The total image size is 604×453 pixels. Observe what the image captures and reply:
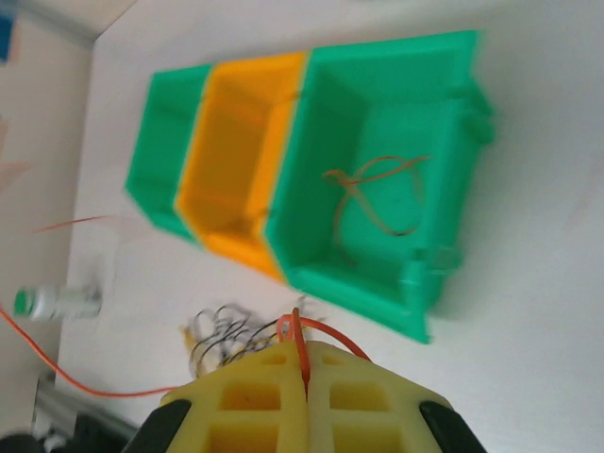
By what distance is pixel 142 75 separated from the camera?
623 mm

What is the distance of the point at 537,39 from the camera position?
0.809 feet

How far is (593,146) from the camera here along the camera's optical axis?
219 millimetres

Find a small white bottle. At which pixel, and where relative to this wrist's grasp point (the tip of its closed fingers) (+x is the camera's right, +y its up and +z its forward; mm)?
[57,302], offset (-365, -80, 456)

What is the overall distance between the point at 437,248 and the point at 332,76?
0.15 m

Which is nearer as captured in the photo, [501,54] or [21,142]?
[501,54]

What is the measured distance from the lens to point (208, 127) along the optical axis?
1.141ft

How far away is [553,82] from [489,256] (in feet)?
0.39

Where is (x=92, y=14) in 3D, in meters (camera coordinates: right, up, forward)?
(-0.435, 0.443, 0.767)

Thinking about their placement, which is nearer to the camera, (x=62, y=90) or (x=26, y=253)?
(x=26, y=253)

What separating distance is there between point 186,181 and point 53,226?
0.58m

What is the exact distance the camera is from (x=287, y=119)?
0.28m

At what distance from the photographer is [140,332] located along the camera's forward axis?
51.3cm

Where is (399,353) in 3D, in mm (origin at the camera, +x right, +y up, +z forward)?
(74, -95, 277)

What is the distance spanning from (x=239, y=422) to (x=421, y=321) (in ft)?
0.59

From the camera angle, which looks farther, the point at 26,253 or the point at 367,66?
the point at 26,253

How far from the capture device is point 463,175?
0.803 feet

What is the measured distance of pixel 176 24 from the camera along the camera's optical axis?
572 mm
